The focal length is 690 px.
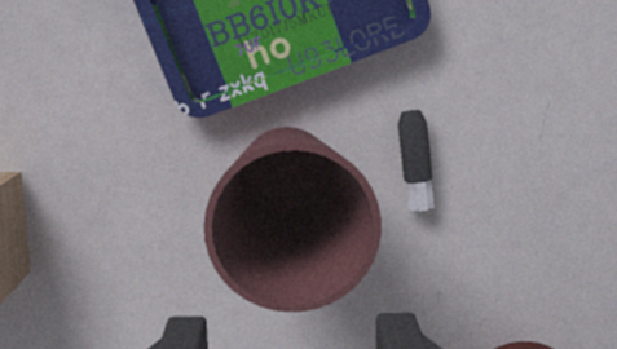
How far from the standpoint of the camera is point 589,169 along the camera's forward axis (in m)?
0.36

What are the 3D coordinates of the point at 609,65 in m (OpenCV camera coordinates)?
(0.150, -0.054, 0.346)

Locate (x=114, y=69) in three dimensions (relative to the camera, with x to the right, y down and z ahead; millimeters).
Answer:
(-95, -52, 332)

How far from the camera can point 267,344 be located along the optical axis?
37.0 centimetres

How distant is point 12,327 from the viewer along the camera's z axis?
36.0cm

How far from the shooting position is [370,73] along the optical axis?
0.34 meters

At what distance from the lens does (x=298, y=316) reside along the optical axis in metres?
0.37

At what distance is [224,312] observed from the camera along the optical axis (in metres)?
0.36

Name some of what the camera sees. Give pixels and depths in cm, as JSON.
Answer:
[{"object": "plug", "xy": [415, 159], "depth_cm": 33.9}, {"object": "cup", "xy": [291, 222], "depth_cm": 33.7}]

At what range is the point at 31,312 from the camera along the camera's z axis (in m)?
0.36

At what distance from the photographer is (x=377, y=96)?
0.34 meters
